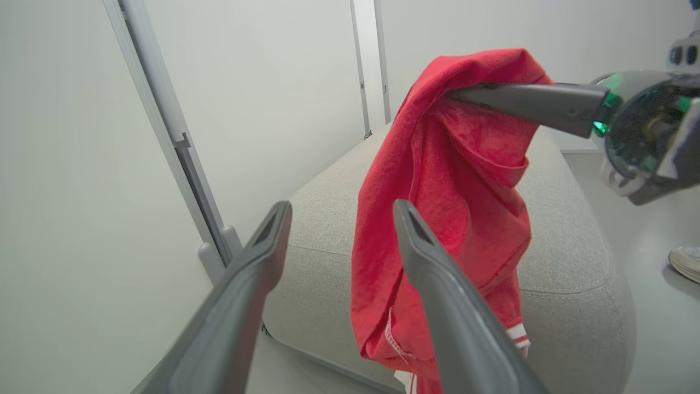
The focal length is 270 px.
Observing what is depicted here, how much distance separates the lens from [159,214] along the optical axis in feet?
1.820

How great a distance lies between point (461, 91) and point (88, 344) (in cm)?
67.9

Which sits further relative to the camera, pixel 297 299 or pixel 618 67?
pixel 618 67

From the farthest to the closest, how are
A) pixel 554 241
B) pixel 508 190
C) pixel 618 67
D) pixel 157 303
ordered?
1. pixel 618 67
2. pixel 157 303
3. pixel 554 241
4. pixel 508 190

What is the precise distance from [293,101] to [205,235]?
529mm

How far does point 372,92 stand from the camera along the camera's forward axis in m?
1.386

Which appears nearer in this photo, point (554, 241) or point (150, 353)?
point (554, 241)

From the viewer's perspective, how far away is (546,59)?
1.004 m

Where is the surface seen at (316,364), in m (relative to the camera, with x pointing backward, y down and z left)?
(-0.586, 0.390, 0.075)

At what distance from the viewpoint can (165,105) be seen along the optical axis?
562 mm

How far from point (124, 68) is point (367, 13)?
3.496 ft

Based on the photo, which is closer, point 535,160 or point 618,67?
point 535,160

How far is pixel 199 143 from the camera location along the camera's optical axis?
63.5 centimetres

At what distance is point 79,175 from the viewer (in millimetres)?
429

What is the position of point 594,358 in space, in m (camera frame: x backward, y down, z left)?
(-0.257, 0.171, -0.248)

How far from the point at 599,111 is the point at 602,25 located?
1.202m

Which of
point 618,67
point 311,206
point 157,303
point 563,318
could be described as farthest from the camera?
point 618,67

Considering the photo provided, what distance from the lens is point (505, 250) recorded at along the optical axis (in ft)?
0.574

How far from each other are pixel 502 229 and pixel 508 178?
39 millimetres

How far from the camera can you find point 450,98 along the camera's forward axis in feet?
0.515

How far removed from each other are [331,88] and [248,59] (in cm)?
46.3

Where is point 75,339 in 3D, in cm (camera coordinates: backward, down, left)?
(-42.2, 25.4, 46.5)

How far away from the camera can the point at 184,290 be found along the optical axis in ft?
1.997
